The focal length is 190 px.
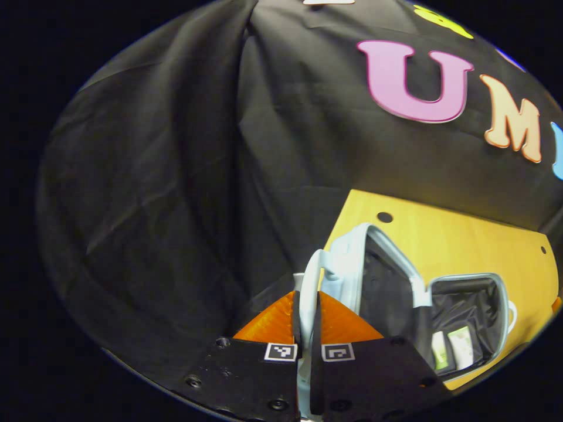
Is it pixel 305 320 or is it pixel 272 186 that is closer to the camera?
pixel 305 320

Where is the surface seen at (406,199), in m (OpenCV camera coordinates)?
(0.465, -0.051, 0.588)

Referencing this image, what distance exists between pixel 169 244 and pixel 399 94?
79.3cm

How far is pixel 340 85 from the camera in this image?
1.333 ft

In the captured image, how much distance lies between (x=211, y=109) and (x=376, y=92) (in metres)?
0.510

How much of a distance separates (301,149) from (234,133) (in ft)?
0.825

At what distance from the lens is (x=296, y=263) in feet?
3.164

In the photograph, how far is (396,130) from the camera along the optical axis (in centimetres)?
43.1

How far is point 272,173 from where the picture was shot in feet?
2.526

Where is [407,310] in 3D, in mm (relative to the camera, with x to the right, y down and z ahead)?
(225, 215, 243)

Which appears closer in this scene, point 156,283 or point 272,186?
point 156,283

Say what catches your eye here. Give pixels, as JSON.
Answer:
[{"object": "suitcase lid", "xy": [345, 264]}]

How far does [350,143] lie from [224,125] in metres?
0.431

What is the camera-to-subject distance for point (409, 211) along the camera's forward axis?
21.15 inches

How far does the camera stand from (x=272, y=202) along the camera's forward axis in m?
0.829

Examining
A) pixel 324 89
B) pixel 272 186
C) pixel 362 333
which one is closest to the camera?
pixel 362 333

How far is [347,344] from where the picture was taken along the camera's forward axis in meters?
0.058

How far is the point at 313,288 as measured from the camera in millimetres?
125
